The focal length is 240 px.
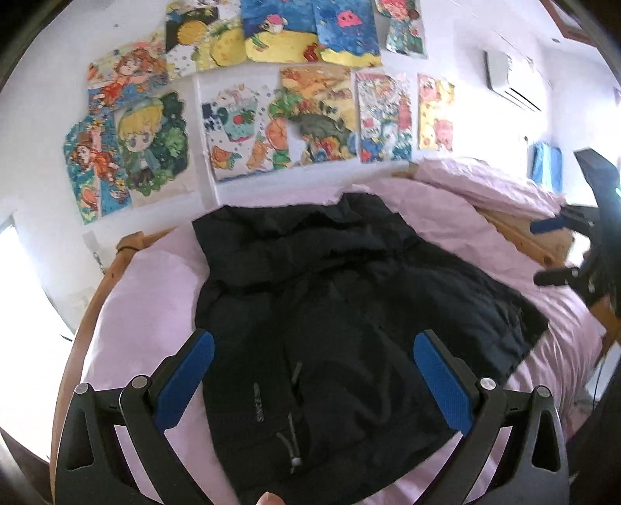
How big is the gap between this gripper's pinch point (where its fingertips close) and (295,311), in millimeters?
222

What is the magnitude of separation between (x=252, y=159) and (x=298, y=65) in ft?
1.188

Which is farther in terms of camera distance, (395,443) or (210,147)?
(210,147)

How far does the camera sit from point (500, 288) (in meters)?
0.329

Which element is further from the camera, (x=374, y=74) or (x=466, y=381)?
(x=374, y=74)

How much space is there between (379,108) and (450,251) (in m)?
0.621

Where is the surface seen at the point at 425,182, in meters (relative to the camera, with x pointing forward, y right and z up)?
(0.757, 0.413, 0.285)

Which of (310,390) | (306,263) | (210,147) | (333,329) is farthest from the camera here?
(210,147)

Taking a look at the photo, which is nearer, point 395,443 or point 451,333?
point 395,443

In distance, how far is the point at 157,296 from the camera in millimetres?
347

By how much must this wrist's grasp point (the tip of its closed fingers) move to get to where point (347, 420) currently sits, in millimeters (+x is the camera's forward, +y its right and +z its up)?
(41, 31, -102)

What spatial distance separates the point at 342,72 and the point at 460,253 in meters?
0.701

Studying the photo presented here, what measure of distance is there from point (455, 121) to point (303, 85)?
2.588 ft

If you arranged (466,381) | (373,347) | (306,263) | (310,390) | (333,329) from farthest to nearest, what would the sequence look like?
(306,263) > (333,329) > (373,347) > (310,390) > (466,381)

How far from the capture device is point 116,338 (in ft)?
0.861

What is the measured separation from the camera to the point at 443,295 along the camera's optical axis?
322 millimetres

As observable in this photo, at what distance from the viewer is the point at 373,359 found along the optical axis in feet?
0.775

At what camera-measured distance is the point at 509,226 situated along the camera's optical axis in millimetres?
495

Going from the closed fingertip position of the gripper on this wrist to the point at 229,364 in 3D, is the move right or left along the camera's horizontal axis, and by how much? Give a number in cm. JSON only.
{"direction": "left", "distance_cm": 10.1}

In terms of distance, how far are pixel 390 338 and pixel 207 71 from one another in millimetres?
813

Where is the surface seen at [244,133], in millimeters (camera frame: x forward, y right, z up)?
(645, -211, 401)

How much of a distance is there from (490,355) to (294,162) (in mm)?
761

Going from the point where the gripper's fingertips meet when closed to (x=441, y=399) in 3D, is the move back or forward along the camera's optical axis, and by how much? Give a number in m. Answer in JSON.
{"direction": "back", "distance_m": 0.059}

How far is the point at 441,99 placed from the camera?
78.9cm

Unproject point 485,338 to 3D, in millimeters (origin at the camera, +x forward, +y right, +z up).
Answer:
(243, 233, -103)

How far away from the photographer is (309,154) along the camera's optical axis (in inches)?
30.03

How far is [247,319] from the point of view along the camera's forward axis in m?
0.336
